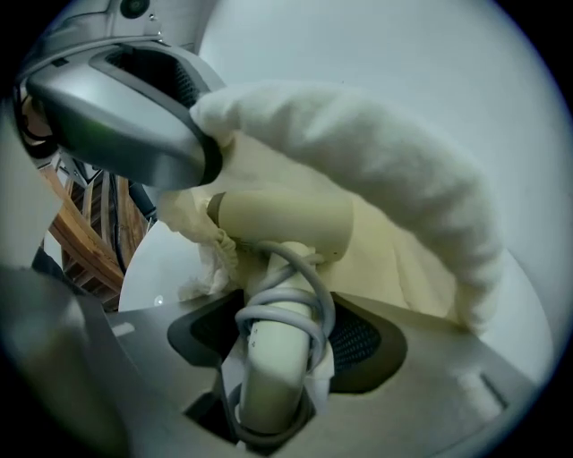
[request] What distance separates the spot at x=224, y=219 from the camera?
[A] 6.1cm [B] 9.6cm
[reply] B
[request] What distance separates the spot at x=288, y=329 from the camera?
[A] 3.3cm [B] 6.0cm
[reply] B
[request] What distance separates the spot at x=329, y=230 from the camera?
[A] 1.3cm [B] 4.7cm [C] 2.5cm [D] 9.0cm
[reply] D
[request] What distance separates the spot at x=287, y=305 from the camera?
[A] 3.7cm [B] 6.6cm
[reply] B
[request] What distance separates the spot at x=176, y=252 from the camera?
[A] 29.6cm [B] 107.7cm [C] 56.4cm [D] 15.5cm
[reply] D
